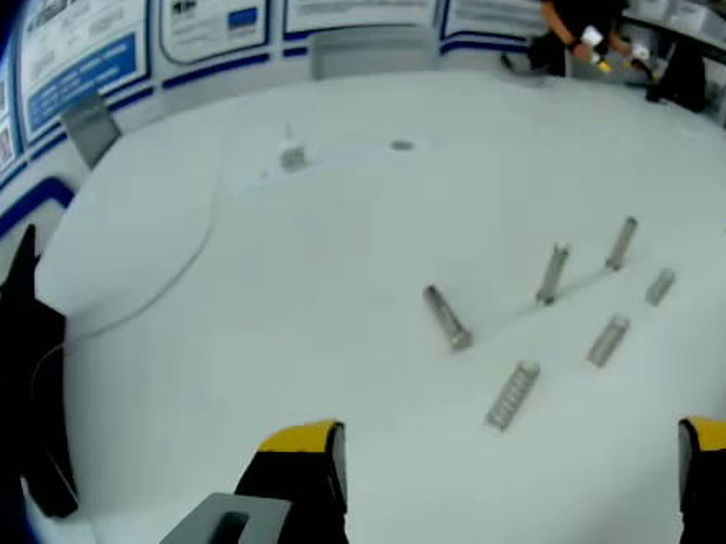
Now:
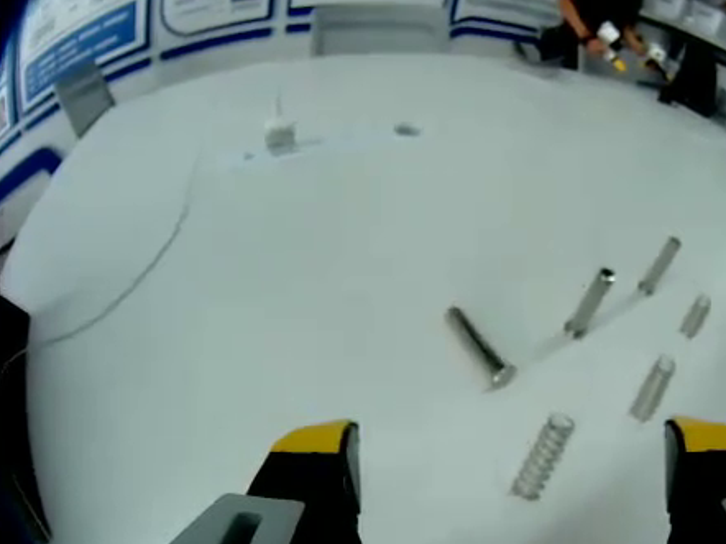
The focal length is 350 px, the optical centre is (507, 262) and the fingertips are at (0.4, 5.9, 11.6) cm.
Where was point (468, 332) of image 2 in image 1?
[441, 306]
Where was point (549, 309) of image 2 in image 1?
[518, 283]
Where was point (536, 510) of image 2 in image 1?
[506, 437]
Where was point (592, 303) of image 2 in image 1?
[553, 273]
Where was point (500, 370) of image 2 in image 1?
[458, 334]
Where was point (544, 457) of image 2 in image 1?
[514, 395]
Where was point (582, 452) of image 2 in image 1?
[547, 391]
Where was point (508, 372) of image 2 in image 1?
[465, 335]
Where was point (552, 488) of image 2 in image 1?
[520, 420]
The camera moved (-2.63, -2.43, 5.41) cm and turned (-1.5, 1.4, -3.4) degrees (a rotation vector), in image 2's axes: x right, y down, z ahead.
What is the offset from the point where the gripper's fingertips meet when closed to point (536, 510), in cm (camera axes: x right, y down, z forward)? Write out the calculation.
Match in image 1: (506, 437)
Lens distortion: too large to triangulate
Depth ~ 14.7 cm
Right of the camera ~ 1.5 cm
Down from the camera ~ 12.8 cm
From the fingertips = (right, down, depth) - fingertips = (1.5, 12.8, 14.7) - (0.4, 5.9, 11.6) = (1.1, 6.9, 3.1) cm
Is that point where the fingertips would close? no
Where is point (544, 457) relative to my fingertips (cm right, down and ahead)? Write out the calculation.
Match in image 1: (514, 395)
Lens distortion: too large to triangulate
Depth ~ 17.1 cm
Right of the camera ~ 2.1 cm
Down from the camera ~ 10.8 cm
From the fingertips = (right, down, depth) - fingertips = (2.1, 10.8, 17.1) - (0.4, 5.9, 11.6) = (1.7, 4.9, 5.5) cm
Is that point where the fingertips would close? no
